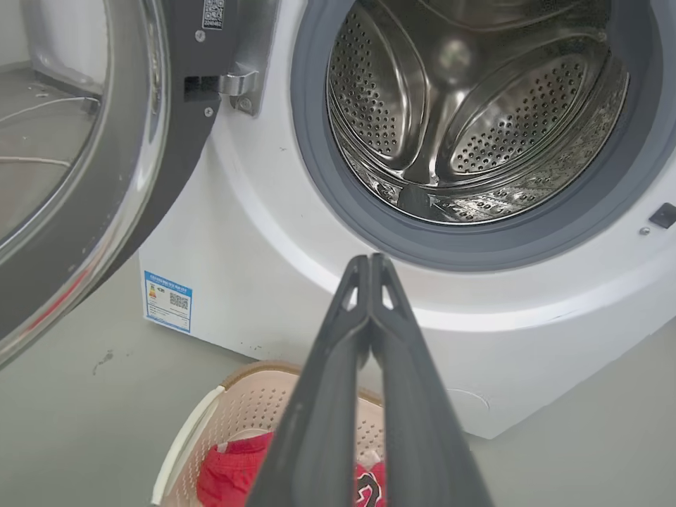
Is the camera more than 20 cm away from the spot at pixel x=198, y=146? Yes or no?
yes
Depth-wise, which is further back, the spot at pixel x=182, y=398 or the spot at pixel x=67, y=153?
the spot at pixel x=182, y=398
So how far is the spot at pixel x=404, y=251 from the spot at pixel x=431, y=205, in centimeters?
approx. 33.7 cm
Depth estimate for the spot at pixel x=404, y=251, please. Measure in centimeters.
approx. 39.8 cm
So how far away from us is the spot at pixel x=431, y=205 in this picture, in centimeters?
approx. 70.0 cm
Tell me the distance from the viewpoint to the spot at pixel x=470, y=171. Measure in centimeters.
approx. 70.3 cm
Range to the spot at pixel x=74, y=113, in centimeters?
approx. 20.6 cm
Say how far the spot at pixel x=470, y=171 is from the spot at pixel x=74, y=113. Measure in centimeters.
approx. 66.0 cm
